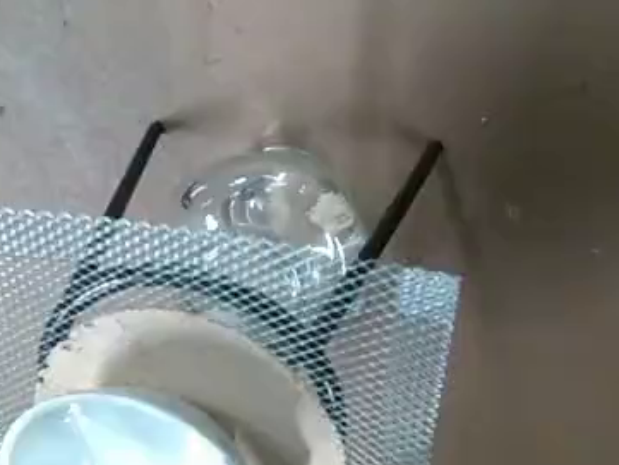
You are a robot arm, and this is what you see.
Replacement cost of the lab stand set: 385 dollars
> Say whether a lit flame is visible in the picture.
No, there is no lit flame visible.
> Depth reading at the black-legged stand @ [400, 199], in mm?
214 mm
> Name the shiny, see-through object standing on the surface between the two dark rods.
A clear glass vessel
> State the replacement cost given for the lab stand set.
The replacement cost given for the lab stand set is 385 dollars.
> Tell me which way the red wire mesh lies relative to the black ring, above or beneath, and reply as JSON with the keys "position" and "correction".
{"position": "above", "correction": "The wire mesh is silver-grey, not red."}
